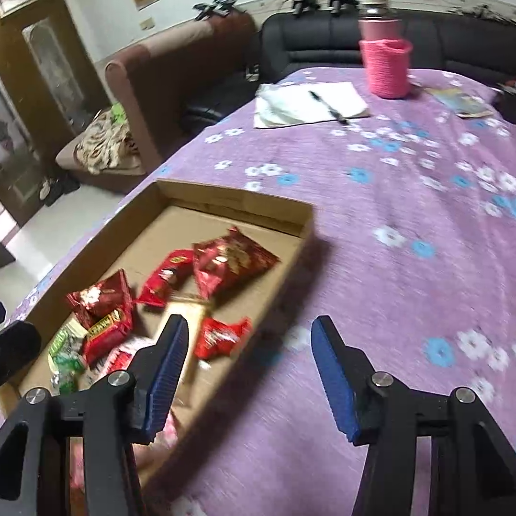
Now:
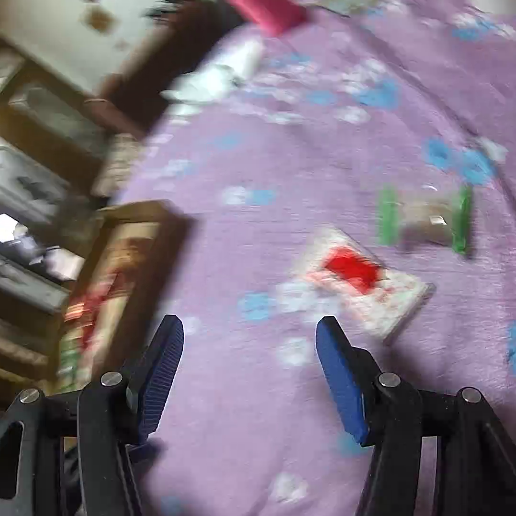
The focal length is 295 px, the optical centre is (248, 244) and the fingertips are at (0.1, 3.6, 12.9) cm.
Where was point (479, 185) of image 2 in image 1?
out of view
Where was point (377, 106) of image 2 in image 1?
[507, 210]
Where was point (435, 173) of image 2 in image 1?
out of view
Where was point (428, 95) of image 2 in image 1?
out of view
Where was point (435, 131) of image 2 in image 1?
out of view
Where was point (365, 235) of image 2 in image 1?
out of view
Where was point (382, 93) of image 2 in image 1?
[512, 201]
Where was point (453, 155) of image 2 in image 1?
out of view
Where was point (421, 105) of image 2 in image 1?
out of view
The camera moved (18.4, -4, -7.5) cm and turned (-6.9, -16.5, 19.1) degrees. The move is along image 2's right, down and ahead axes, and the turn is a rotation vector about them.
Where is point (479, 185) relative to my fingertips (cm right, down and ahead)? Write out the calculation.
In image 1: out of view, so can't triangulate
Depth by eye ≈ 11.2 cm
Right of the camera ≈ 11.6 cm
Down from the camera ≈ -3.0 cm
From the fingertips = (right, down, depth) − fingertips = (11.6, -3.0, 11.2) − (0.1, 3.6, 12.9) = (11.5, -6.6, -1.7) cm
Between the fingers? no
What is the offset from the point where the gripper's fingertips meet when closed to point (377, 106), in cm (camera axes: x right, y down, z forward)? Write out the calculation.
In image 1: (507, 210)
Lens distortion: too large to triangulate
Depth by eye ≈ 19.3 cm
Right of the camera ≈ 10.0 cm
Down from the camera ≈ -10.6 cm
From the fingertips = (right, down, depth) − fingertips = (10.0, -10.6, 19.3) − (0.1, 3.6, 12.9) = (9.9, -14.2, 6.4) cm
Between the fingers? no
